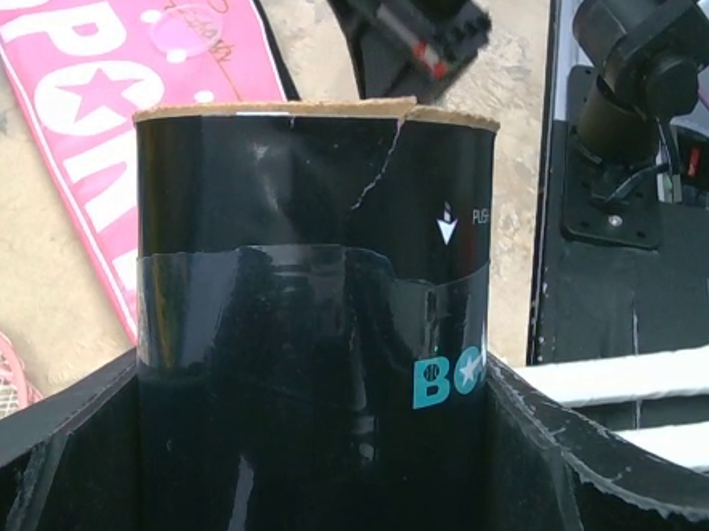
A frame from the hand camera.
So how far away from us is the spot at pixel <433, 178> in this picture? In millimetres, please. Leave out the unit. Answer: 92
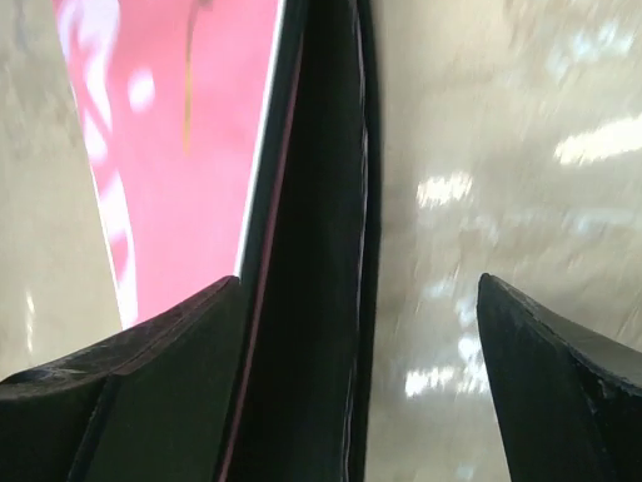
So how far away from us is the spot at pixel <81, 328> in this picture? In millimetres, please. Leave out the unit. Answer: 376
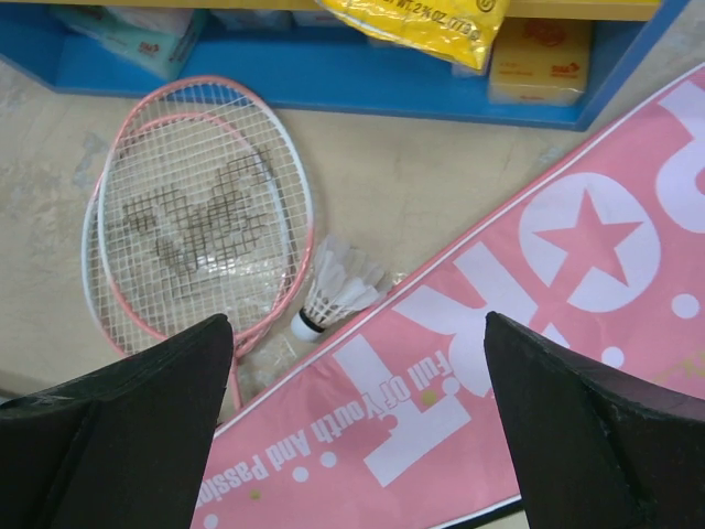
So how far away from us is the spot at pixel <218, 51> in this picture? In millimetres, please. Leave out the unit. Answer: 398
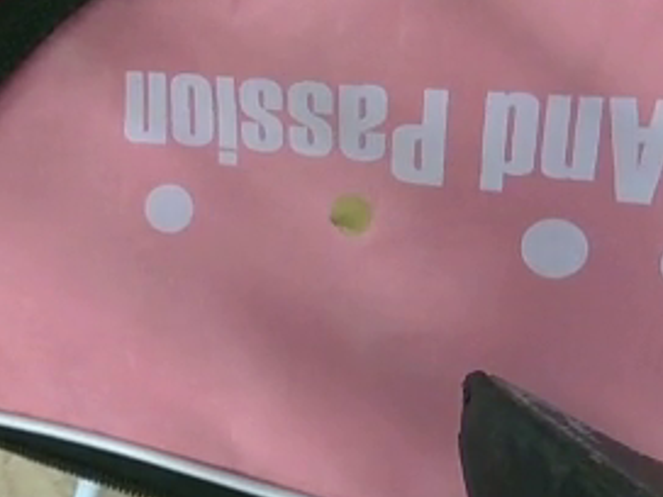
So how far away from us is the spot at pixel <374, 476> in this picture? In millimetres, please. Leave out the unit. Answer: 204
